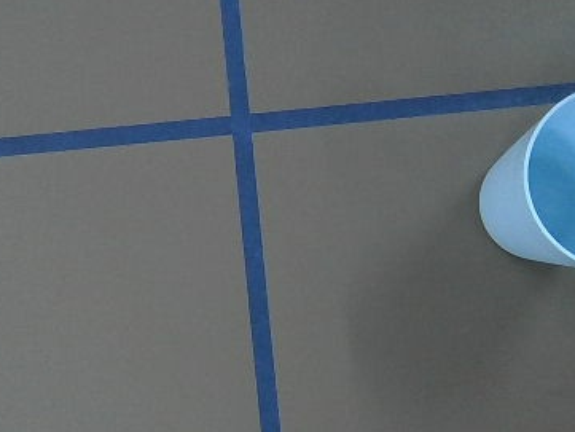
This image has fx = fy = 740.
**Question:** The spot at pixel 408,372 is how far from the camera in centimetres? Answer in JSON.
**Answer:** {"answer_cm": 38.6}

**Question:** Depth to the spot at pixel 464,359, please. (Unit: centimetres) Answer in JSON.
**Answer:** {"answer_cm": 38.9}

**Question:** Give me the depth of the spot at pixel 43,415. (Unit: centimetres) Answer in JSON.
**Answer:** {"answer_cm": 36.6}

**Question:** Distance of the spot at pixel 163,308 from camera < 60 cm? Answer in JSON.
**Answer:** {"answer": true}

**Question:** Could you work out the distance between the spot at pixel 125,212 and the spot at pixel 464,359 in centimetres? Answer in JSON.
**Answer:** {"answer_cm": 19.1}

